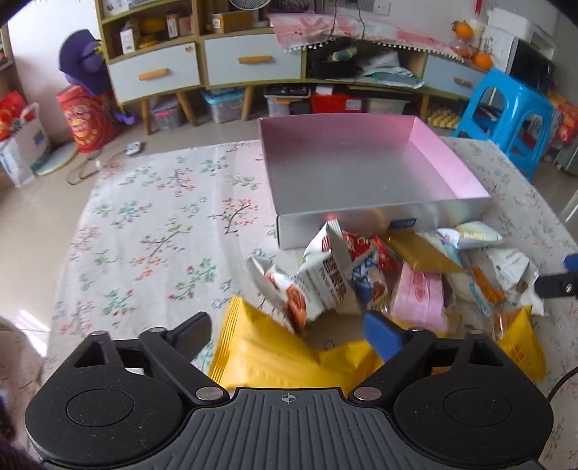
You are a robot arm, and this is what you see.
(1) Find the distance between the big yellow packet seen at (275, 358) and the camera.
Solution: About 6.2 in.
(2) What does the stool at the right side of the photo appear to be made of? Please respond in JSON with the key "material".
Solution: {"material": "plastic"}
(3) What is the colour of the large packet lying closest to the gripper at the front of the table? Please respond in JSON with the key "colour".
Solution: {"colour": "yellow"}
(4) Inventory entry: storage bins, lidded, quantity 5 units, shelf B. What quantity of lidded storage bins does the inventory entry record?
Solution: The inventory entry records a quantity of 5 units.
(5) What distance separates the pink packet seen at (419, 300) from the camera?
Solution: About 6.3 in.
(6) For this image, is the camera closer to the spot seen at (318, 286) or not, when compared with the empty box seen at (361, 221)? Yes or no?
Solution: Yes.
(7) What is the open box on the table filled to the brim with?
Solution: The open box on the table is not filled to the brim; it appears to be empty.
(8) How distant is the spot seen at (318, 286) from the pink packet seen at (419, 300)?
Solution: About 2.7 in.
